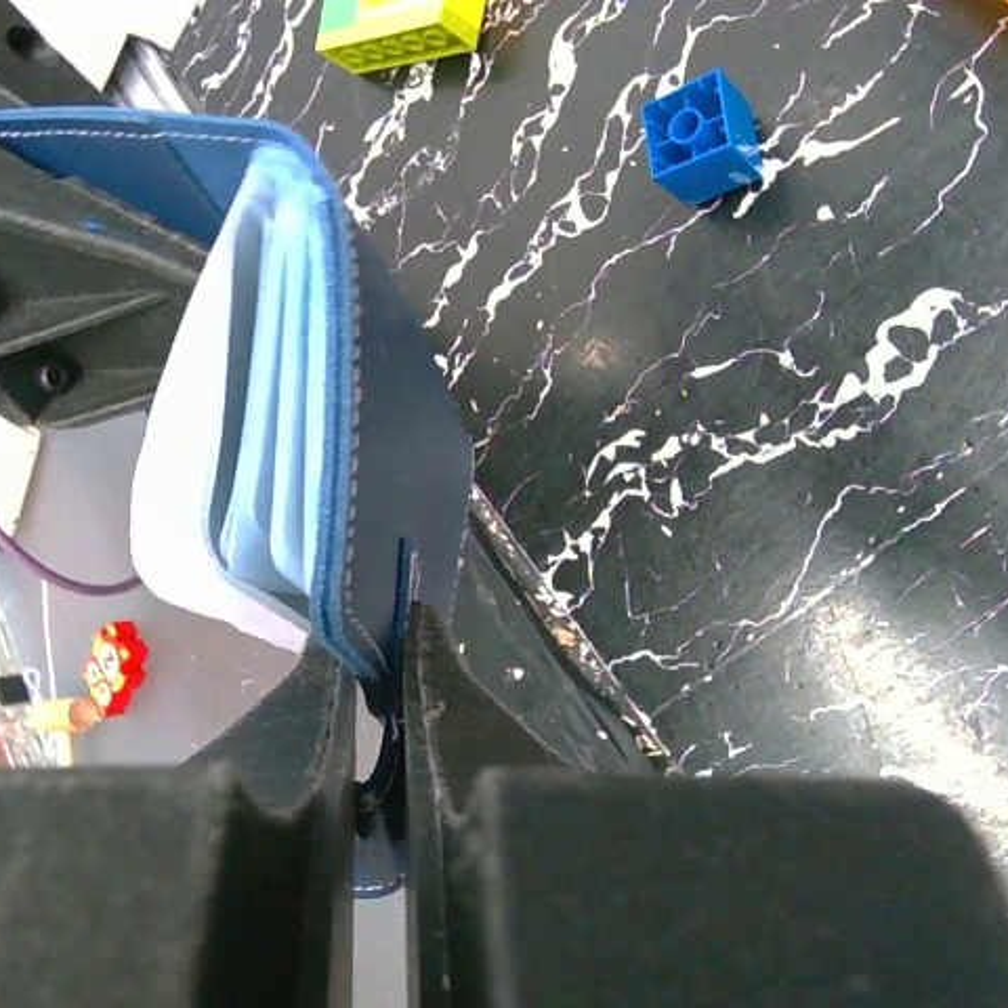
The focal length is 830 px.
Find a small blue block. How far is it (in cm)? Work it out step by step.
Pixel: (698, 127)
Edge pixels: (681, 89), (722, 195)
Apparent span = √((722 - 681)² + (195 - 89)²) = 114 px
Physical span ≈ 4.6 cm
Depth = focal length · physical span / apparent span = 830 · 4.6 / 114 = 33.5 cm
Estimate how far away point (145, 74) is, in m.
0.66
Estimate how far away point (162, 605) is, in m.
0.63
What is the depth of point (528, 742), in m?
0.09
